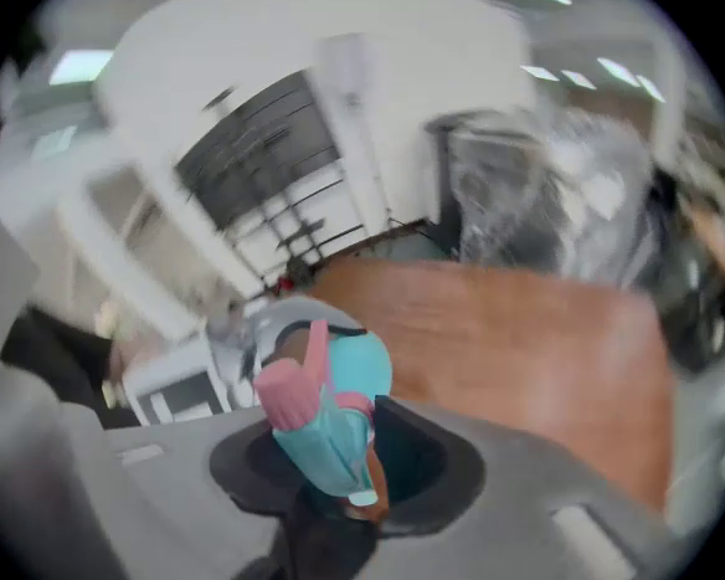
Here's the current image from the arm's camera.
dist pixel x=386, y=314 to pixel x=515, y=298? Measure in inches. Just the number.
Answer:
11.5
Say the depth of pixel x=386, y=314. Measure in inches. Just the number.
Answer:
17.6
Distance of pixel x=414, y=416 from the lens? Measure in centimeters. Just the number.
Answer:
7.2
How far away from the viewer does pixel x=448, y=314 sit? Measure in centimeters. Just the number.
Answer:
38.2
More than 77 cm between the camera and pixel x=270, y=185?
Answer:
Yes
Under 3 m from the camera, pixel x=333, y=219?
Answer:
Yes
